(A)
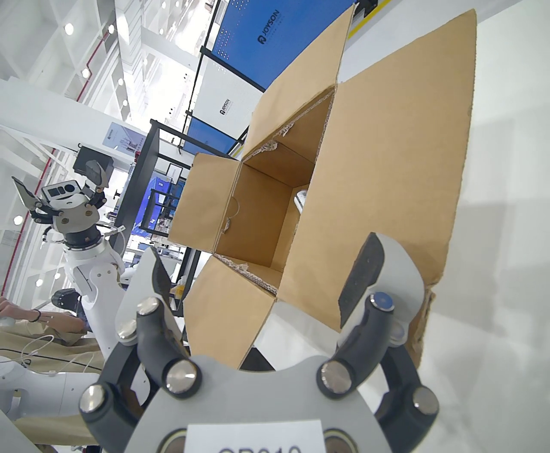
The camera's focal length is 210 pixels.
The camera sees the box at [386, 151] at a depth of 15.8cm.
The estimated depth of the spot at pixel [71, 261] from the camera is 38.1cm.
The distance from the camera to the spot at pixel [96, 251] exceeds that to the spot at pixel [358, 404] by 34.6cm.
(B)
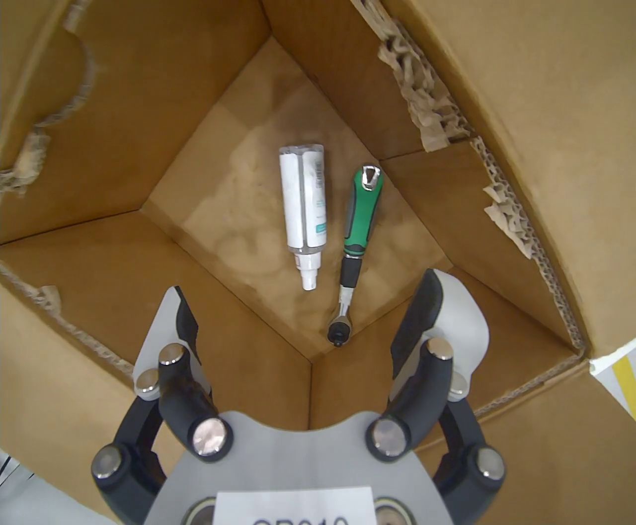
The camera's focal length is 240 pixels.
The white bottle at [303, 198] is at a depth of 21.8cm.
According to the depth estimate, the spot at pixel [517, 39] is 7.7cm from the camera.
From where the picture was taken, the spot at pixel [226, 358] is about 22.2cm away.
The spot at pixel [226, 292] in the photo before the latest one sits 29.7cm from the camera.
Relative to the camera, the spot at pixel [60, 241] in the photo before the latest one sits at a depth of 36.9cm.
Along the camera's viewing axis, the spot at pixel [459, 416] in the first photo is 17.1cm out.
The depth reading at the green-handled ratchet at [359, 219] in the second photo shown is 24.2cm.
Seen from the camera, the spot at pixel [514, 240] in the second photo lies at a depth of 11.6cm.
